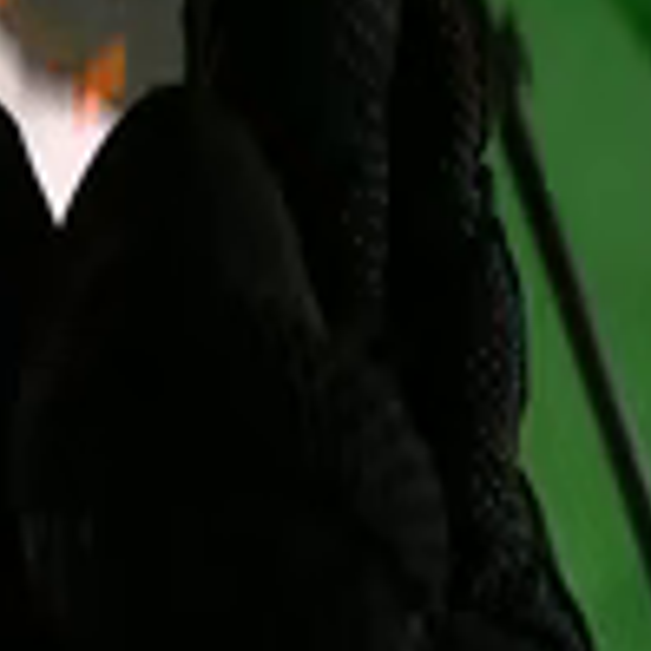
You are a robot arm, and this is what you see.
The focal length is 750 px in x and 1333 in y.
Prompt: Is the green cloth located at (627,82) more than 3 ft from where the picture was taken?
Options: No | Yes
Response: Yes

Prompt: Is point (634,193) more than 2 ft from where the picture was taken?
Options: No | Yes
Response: Yes

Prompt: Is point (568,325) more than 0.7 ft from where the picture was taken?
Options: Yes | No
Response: Yes

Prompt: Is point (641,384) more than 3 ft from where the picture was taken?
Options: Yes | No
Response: Yes

